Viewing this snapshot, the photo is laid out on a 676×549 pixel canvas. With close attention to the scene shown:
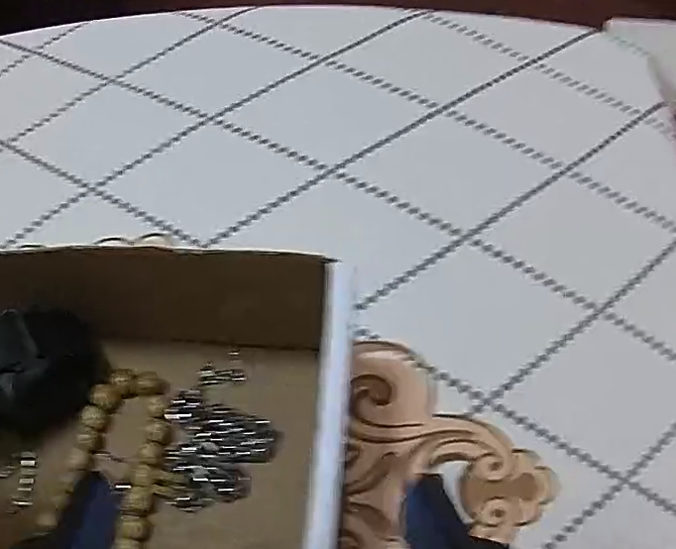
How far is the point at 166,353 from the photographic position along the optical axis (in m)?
0.218

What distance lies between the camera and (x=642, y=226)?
247mm

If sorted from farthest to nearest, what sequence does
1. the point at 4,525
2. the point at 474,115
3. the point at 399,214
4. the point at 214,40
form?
the point at 214,40, the point at 474,115, the point at 399,214, the point at 4,525

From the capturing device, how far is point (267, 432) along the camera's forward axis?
205mm

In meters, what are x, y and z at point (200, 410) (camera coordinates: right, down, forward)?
(-0.048, 0.048, 0.207)

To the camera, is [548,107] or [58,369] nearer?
[58,369]

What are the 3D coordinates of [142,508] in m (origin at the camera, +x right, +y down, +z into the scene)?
(-0.066, 0.080, 0.191)

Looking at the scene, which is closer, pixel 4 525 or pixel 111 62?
pixel 4 525

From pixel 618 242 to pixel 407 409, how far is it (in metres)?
0.118

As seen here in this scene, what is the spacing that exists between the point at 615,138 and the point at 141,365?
235 millimetres

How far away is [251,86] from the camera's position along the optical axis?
27.8cm

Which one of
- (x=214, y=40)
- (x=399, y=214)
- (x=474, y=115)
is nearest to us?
(x=399, y=214)

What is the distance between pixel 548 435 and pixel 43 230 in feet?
0.733

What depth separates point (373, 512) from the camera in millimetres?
198

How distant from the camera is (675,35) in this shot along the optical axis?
62.2cm

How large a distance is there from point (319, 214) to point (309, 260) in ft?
0.291

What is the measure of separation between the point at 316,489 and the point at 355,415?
7.9cm

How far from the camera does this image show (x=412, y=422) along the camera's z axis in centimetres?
21.1

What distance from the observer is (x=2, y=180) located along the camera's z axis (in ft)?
0.844

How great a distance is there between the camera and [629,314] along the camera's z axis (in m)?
0.230

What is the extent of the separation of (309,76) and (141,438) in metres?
0.180

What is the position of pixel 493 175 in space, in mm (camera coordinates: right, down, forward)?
(67, -43, 257)

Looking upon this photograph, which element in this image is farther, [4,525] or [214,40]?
[214,40]
